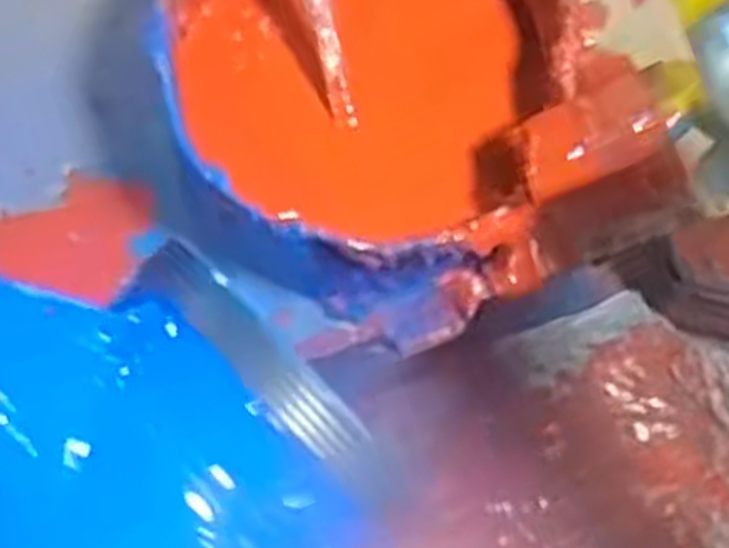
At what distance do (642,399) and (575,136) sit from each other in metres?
0.346

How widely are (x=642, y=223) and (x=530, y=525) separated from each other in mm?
242

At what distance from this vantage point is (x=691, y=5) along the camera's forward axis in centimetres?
80.8

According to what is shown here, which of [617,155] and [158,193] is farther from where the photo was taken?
[158,193]

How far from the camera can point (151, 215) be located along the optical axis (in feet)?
1.745

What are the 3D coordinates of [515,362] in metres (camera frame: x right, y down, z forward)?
(0.094, 0.056, 0.732)

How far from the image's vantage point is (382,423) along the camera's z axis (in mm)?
718

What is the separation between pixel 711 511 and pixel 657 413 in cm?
6.7

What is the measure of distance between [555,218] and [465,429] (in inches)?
8.61

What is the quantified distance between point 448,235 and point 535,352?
312 mm

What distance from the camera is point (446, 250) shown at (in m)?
0.445

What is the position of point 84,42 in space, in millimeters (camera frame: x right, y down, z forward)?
(-130, -108, 546)

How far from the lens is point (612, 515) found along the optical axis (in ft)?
2.296

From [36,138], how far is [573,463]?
1.224 feet

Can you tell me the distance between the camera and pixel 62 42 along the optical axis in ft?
1.793

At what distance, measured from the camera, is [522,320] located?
2.442 ft

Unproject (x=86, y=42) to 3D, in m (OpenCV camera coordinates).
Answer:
(-0.129, -0.108, 0.546)

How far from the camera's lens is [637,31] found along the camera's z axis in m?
0.557

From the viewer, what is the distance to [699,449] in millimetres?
717
